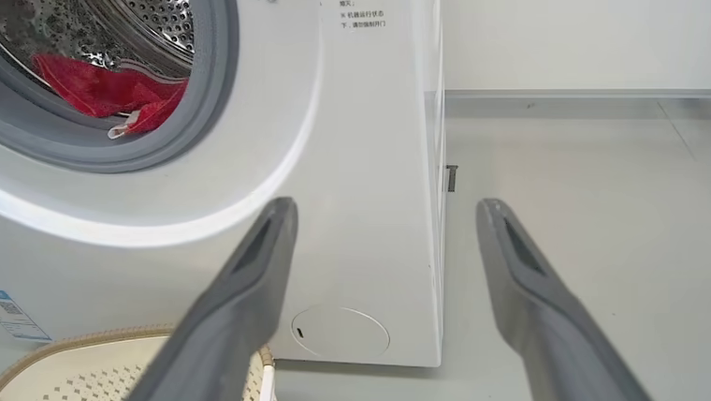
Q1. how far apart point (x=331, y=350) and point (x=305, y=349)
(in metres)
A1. approx 0.030 m

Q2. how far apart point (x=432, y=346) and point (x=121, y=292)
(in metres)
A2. approx 0.339 m

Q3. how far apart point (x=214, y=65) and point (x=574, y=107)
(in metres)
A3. approx 0.852 m

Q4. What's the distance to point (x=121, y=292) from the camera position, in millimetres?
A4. It's 497 mm away.

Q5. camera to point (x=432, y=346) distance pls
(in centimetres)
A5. That's 48.7 cm.

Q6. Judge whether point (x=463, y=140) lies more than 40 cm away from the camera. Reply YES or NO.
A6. YES.

